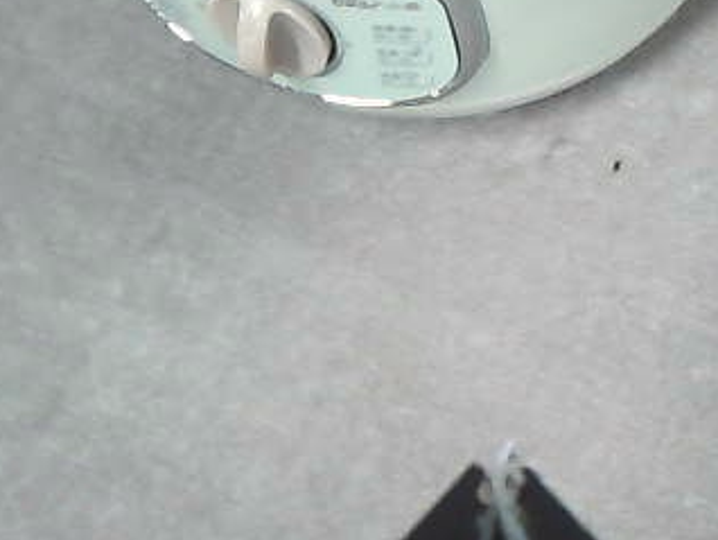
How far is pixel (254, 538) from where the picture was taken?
14.1 in
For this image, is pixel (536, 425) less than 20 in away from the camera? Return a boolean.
true
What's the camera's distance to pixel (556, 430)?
13.9 in
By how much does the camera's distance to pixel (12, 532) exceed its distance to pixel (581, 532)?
10.4 in
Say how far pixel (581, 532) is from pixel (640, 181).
11.5 in
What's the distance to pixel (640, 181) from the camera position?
14.9 in
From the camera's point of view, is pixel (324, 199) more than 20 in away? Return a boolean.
false
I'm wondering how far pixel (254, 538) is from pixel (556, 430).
4.4 in
